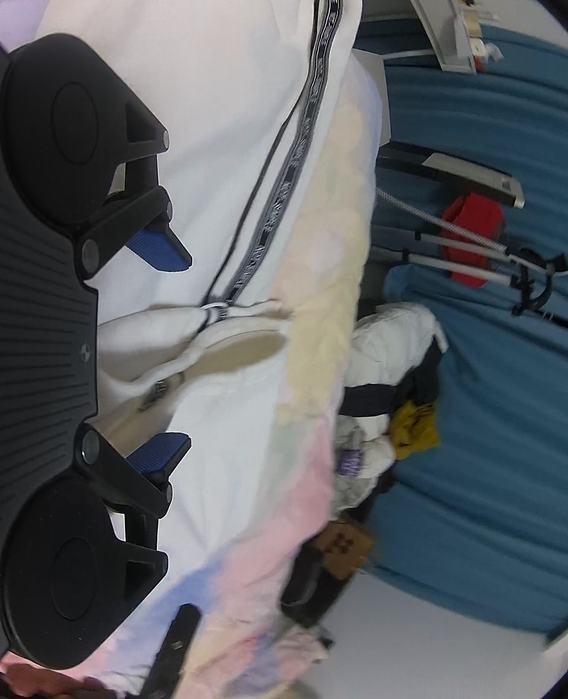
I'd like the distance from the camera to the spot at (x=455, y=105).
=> 95.6cm
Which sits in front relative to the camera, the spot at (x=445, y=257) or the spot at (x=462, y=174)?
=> The spot at (x=462, y=174)
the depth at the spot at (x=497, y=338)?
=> 117.3cm
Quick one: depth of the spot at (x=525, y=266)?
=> 87.4cm
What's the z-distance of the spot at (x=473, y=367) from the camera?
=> 126.5cm
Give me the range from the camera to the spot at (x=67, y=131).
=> 4.5cm
